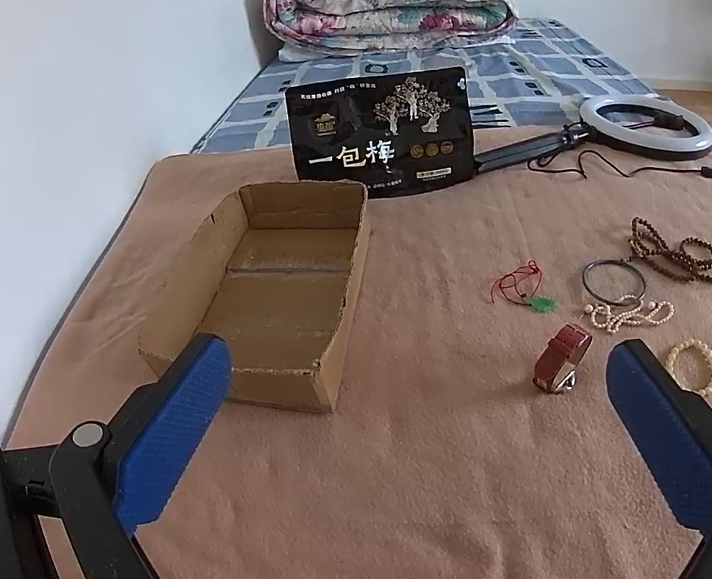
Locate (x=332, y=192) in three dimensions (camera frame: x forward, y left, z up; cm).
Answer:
(50.4, 2.7, 10.9)

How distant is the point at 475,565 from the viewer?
0.835ft

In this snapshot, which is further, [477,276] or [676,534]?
[477,276]

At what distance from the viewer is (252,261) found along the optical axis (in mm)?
505

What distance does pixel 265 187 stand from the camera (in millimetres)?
518

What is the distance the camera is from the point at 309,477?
323 millimetres

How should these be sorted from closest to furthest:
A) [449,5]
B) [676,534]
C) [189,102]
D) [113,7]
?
1. [676,534]
2. [113,7]
3. [189,102]
4. [449,5]

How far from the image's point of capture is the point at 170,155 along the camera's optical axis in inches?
29.84

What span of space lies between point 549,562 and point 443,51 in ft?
3.925

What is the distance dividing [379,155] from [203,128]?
508 mm

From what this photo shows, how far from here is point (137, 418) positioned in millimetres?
83

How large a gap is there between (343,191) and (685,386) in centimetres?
40.4

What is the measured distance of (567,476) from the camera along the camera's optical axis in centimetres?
28.4

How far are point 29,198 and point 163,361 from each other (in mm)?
299

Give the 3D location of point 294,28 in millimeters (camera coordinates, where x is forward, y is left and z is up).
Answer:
(1080, 188, 698)

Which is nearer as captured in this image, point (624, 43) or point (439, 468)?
point (439, 468)

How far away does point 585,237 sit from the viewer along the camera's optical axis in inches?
18.23

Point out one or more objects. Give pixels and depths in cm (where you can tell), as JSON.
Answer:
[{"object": "ring light", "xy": [646, 124]}, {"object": "black snack bag", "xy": [383, 132], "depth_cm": 55.0}, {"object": "white pearl string", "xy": [627, 313]}, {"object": "cream bead bracelet", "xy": [695, 366]}, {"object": "green pendant", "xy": [522, 287], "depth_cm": 42.8}, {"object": "open cardboard box", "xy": [266, 290], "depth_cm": 47.1}]
